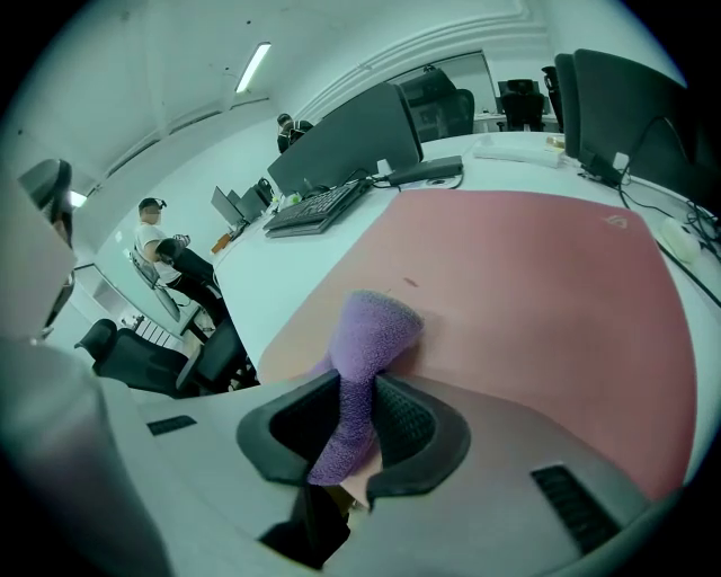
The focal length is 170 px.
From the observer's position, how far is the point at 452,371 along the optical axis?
104 mm

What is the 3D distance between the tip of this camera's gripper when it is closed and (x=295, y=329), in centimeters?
11.6

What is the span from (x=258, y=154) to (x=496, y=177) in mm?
4738

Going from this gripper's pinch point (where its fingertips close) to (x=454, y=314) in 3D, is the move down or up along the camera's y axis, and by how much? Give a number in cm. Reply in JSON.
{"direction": "up", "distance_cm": 2.9}

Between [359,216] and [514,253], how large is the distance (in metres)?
0.292

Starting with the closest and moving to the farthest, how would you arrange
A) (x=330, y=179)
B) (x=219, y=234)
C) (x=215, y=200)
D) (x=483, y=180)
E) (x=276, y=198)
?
(x=483, y=180) → (x=330, y=179) → (x=276, y=198) → (x=215, y=200) → (x=219, y=234)

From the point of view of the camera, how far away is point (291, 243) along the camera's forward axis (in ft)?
1.410

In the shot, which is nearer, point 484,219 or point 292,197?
point 484,219

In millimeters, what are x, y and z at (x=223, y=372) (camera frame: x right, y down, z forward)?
(-690, 446, 693)

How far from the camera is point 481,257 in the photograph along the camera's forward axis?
0.153m

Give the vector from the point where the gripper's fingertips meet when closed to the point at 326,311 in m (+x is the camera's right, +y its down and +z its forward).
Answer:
(-0.030, -0.023, 0.092)

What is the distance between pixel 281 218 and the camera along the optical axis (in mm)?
534

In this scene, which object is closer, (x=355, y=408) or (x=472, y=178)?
(x=355, y=408)

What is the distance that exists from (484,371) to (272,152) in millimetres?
5002

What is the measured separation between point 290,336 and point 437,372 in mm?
165

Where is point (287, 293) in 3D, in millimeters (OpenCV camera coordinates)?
(-115, 12, 269)

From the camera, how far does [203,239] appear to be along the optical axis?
9.006ft

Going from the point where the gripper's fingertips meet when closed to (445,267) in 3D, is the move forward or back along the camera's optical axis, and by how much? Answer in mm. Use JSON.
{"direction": "forward", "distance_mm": 59}

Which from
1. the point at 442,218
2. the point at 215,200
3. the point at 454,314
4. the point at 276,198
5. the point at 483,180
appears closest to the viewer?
the point at 454,314

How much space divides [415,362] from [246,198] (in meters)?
1.725

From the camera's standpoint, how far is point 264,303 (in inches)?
11.15

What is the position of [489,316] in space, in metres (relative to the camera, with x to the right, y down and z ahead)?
(0.105, 0.024, 0.115)

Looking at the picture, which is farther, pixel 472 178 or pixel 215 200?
pixel 215 200

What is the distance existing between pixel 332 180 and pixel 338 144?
0.527ft

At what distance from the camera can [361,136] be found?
0.419 meters

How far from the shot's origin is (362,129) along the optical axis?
396 mm

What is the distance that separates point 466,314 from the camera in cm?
12.5
